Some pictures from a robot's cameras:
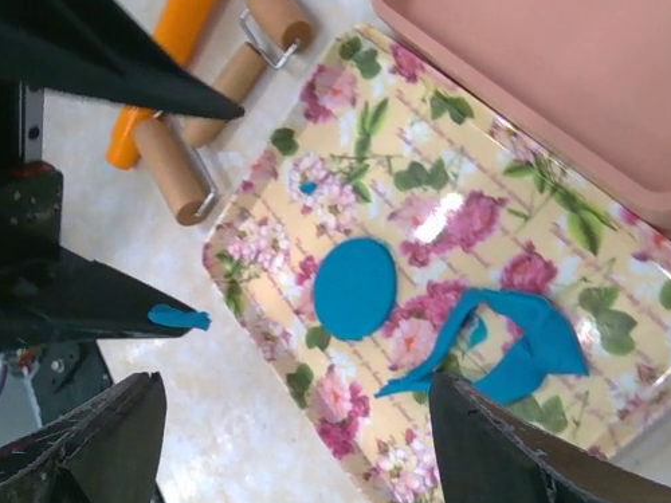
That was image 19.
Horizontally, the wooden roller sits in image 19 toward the left.
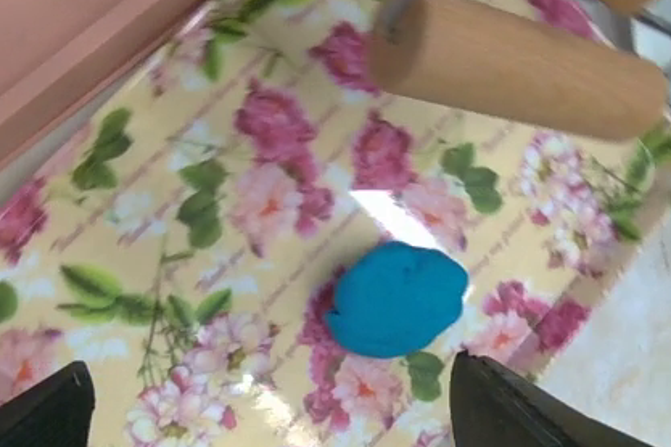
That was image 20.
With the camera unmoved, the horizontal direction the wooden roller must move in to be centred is left.
